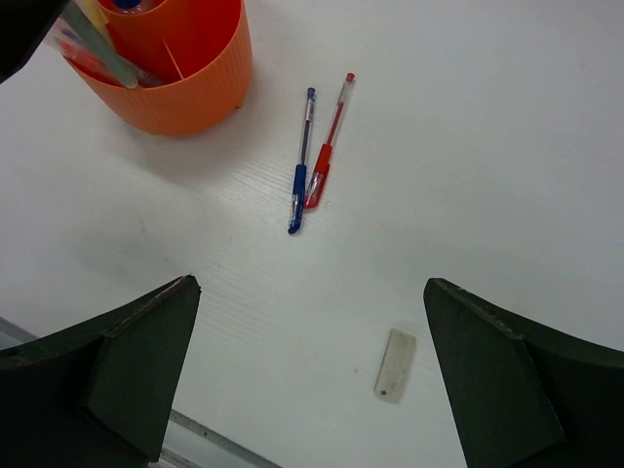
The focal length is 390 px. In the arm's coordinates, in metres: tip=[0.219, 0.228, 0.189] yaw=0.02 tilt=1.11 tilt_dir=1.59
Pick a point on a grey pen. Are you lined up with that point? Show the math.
Grey pen: pixel (81, 26)
Spot straight below the gripper: (309, 311)
Error right in the image: about -0.135 m
Error up in the image: about 0.156 m
Image right, in the arm's axes = (cos(yaw), sin(yaw)) = (cos(0.02), sin(0.02)) = (1.000, 0.020)
Image up, in the arm's axes = (-sin(yaw), cos(yaw)) = (-0.020, 1.000)
Move = error right * image right + error up * image up = -0.135 * (1.000, 0.020) + 0.156 * (-0.020, 1.000) = (-0.138, 0.153) m
New position = tip + move = (0.219, 0.228) + (-0.138, 0.153) = (0.081, 0.381) m
Length of the move = sqrt((-0.138)^2 + 0.153^2) = 0.206 m
Lined up (within 0.02 m)? 0.206 >= 0.02, so no
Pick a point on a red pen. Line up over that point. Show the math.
Red pen: pixel (322, 170)
Spot straight below the gripper: (309, 311)
Error right in the image: about 0.012 m
Error up in the image: about 0.129 m
Image right, in the arm's axes = (cos(yaw), sin(yaw)) = (cos(0.02), sin(0.02)) = (1.000, 0.020)
Image up, in the arm's axes = (-sin(yaw), cos(yaw)) = (-0.020, 1.000)
Move = error right * image right + error up * image up = 0.012 * (1.000, 0.020) + 0.129 * (-0.020, 1.000) = (0.009, 0.129) m
New position = tip + move = (0.219, 0.228) + (0.009, 0.129) = (0.228, 0.357) m
Length of the move = sqrt(0.009^2 + 0.129^2) = 0.129 m
Already lined up (within 0.02 m)? 0.129 >= 0.02, so no
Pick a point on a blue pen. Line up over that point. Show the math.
Blue pen: pixel (299, 171)
Spot straight below the gripper: (309, 311)
Error right in the image: about -0.009 m
Error up in the image: about 0.127 m
Image right, in the arm's axes = (cos(yaw), sin(yaw)) = (cos(0.02), sin(0.02)) = (1.000, 0.020)
Image up, in the arm's axes = (-sin(yaw), cos(yaw)) = (-0.020, 1.000)
Move = error right * image right + error up * image up = -0.009 * (1.000, 0.020) + 0.127 * (-0.020, 1.000) = (-0.012, 0.127) m
New position = tip + move = (0.219, 0.228) + (-0.012, 0.127) = (0.207, 0.355) m
Length of the move = sqrt((-0.012)^2 + 0.127^2) = 0.128 m
Already lined up (within 0.02 m)? 0.128 >= 0.02, so no
